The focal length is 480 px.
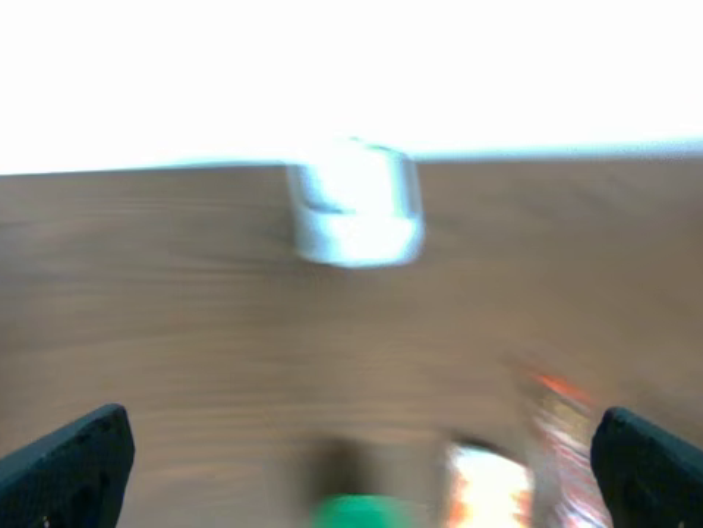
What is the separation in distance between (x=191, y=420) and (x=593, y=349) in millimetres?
438

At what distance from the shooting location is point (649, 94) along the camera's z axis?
664mm

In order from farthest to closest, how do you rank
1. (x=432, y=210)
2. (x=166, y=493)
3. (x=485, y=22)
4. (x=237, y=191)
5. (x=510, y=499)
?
(x=432, y=210) > (x=237, y=191) > (x=485, y=22) > (x=510, y=499) > (x=166, y=493)

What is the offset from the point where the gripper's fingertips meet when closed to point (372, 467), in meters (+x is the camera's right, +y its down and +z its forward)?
(0.019, 0.153, 0.342)

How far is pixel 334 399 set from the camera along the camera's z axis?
46.1cm

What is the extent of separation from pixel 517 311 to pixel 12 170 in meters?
0.572

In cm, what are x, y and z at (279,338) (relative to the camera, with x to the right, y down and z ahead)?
(-7.3, 7.5, 48.1)

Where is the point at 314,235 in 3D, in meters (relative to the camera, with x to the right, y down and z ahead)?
(-0.042, -0.032, 0.536)

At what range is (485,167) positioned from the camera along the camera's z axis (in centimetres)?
64.5

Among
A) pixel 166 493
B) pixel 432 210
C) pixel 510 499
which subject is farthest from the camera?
pixel 432 210

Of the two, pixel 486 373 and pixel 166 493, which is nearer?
pixel 166 493

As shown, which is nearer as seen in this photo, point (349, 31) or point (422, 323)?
point (349, 31)

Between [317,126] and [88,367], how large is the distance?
1.128 ft

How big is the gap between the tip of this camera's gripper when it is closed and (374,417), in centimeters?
38.2

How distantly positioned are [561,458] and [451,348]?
0.500 feet

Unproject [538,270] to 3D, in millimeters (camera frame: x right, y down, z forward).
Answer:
(228, 8, 577)

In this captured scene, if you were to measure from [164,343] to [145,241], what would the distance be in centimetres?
11.7

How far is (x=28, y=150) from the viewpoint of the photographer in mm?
486

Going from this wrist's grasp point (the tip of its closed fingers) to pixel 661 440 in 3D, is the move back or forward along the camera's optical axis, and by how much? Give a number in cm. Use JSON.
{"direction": "back", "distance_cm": 2.0}

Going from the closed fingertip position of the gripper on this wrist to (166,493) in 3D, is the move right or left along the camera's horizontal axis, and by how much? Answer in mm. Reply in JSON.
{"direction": "left", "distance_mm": 157}

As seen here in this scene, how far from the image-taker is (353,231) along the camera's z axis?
1.593ft

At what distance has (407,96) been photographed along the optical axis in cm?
54.6

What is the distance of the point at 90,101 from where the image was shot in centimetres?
45.3

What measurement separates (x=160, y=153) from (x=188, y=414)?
0.284 metres

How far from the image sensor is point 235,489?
410 millimetres

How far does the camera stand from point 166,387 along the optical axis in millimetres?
440

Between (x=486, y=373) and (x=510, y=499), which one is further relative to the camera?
(x=486, y=373)
